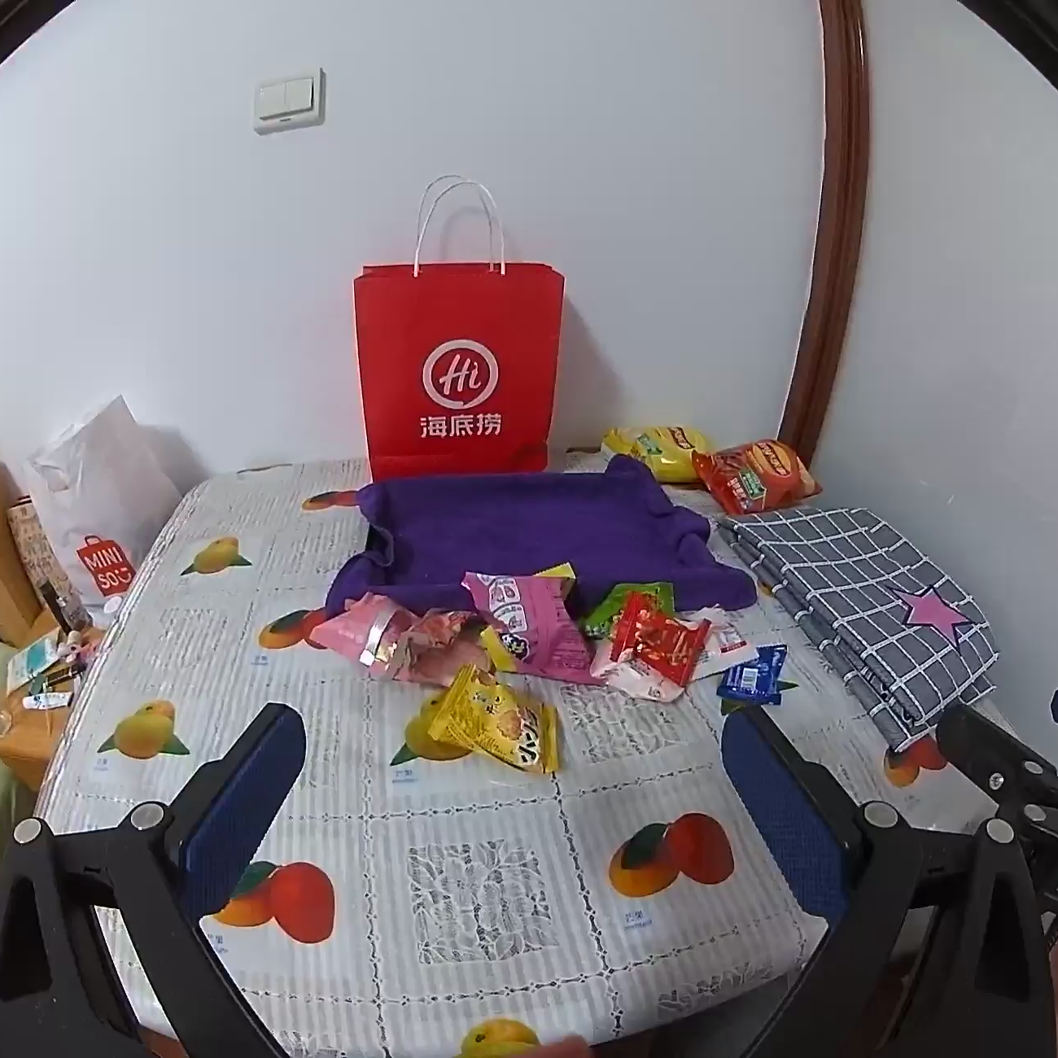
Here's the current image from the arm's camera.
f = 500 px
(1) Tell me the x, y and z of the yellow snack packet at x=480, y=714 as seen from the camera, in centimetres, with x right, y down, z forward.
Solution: -2.2, 9.4, 30.6
